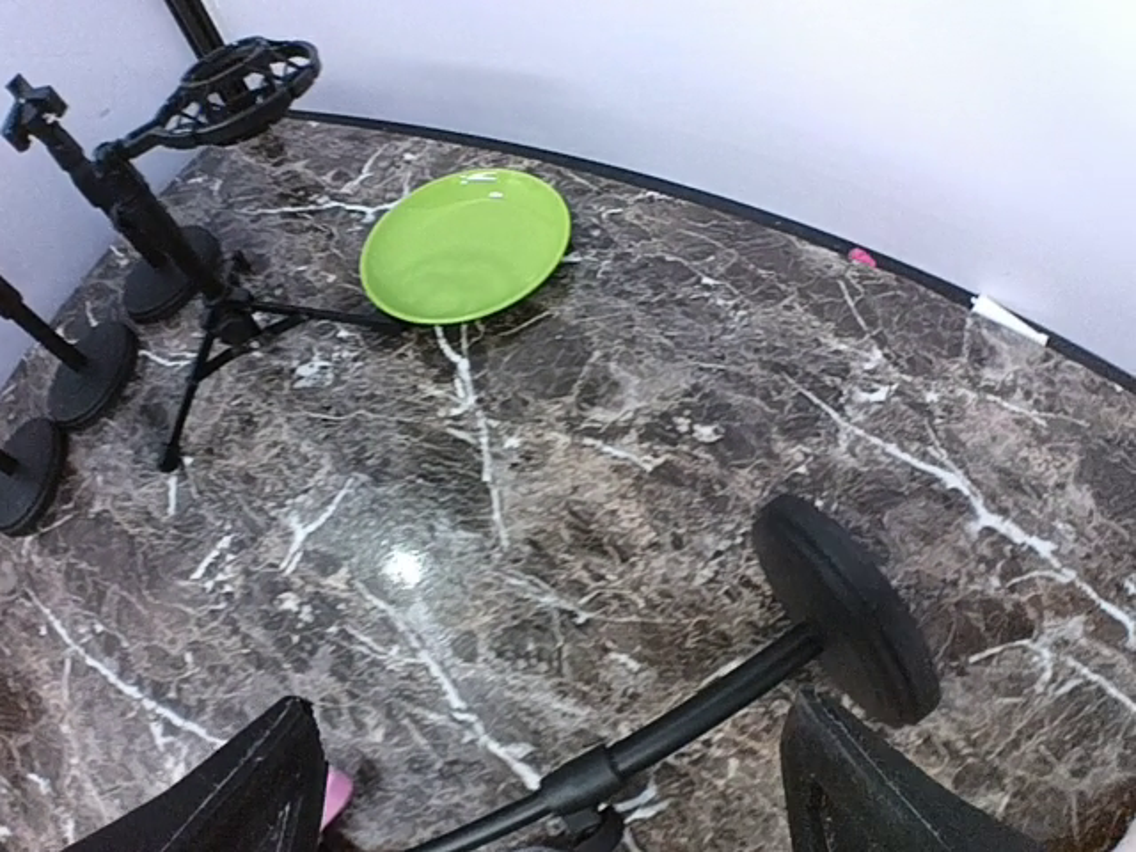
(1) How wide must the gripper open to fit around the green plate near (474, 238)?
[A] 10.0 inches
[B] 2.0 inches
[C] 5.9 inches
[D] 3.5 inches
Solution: [C]
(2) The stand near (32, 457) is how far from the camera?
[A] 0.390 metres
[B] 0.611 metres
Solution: [A]
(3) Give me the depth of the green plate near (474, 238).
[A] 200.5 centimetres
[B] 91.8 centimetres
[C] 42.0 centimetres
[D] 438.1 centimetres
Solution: [C]
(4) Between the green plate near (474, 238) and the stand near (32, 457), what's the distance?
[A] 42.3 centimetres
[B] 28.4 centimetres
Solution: [A]
